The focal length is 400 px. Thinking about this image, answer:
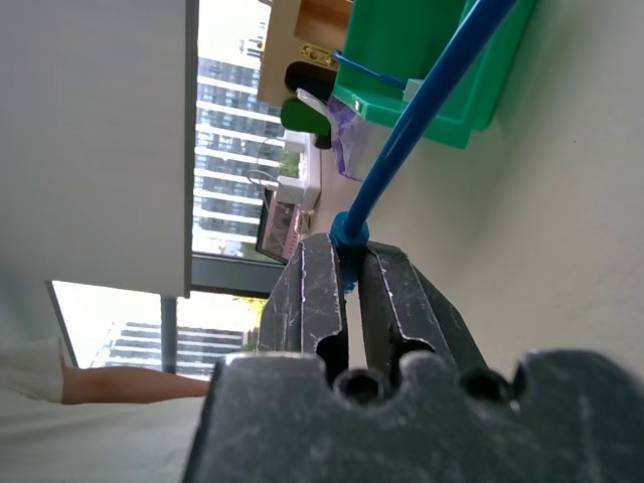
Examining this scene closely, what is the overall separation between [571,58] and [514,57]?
40 mm

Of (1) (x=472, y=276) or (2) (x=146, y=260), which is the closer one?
(1) (x=472, y=276)

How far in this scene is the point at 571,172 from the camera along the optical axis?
0.181 meters

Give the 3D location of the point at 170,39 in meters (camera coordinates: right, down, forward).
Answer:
(-0.293, -0.402, 0.776)

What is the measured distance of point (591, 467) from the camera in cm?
4.3

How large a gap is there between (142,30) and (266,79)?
0.463 m

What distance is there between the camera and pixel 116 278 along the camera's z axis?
1.132 metres

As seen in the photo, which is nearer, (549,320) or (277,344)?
(277,344)

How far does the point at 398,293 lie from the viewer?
0.073 meters

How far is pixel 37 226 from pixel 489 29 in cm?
120.5

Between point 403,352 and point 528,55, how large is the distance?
212 millimetres

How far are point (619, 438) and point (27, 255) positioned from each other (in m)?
1.312

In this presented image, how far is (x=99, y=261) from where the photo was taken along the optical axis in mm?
1093

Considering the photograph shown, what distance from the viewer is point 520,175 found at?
212 millimetres

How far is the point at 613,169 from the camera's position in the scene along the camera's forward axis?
0.529 ft

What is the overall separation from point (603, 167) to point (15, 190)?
1153 mm

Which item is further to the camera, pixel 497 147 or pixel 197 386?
pixel 197 386

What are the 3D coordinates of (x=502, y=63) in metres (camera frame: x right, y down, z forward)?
(0.100, -0.098, 0.215)

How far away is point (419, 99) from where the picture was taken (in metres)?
0.075

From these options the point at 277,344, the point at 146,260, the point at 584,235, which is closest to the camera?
the point at 277,344

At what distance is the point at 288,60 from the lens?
0.447m

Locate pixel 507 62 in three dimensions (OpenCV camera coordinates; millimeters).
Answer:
(105, -100, 218)

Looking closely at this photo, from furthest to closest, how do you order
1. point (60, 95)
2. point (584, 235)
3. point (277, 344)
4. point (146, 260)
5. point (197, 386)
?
point (146, 260) > point (60, 95) > point (197, 386) > point (584, 235) > point (277, 344)
